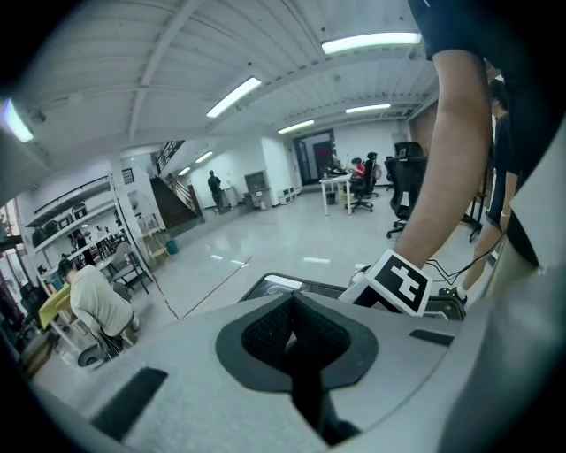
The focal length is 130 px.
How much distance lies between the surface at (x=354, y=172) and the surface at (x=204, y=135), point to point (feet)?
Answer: About 13.9 ft apart.
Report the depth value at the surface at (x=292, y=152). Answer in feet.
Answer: Its depth is about 17.6 ft.
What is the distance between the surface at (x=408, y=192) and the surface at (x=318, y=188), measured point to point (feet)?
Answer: Best guess: 16.0 ft.
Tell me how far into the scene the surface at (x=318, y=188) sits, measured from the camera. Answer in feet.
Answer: I'd say 19.2 ft.
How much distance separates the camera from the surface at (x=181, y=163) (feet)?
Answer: Maybe 13.6 ft.
